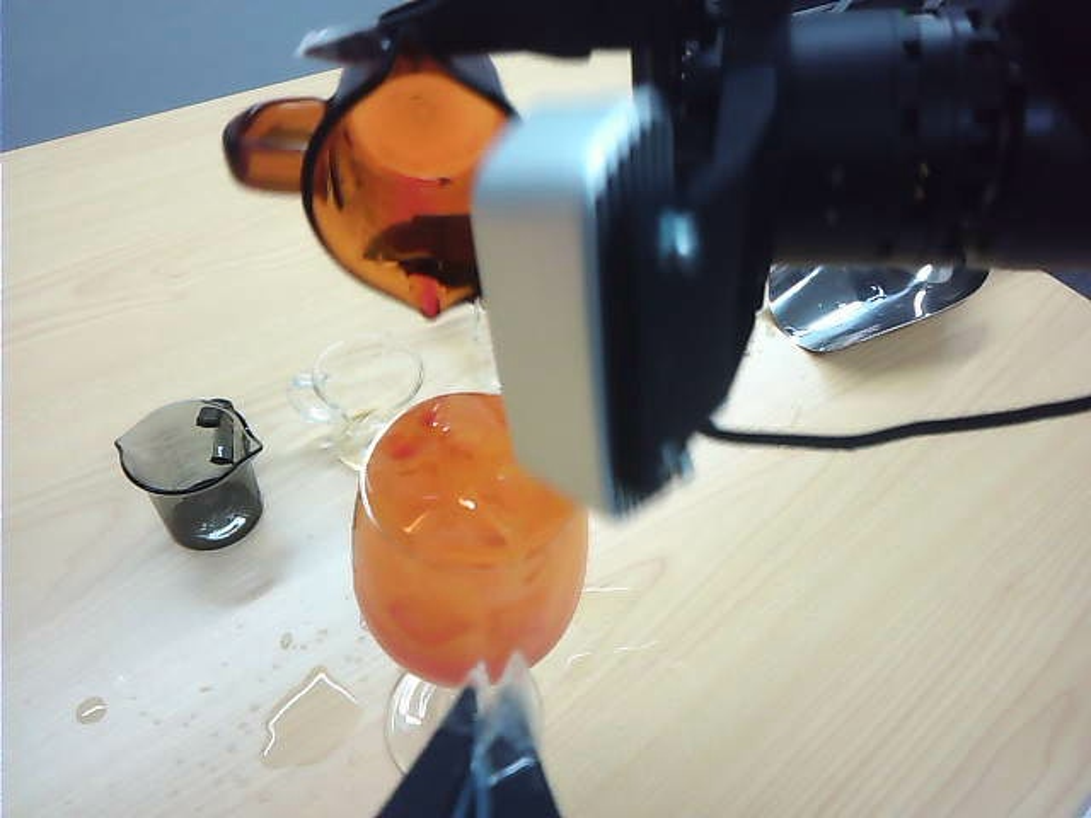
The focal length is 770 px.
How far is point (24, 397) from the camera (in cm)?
46.8
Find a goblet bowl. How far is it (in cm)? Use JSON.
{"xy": [471, 554], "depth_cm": 20.5}
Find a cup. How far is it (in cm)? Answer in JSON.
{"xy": [401, 179], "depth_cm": 19.2}
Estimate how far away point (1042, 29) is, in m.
0.154
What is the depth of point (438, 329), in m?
0.542
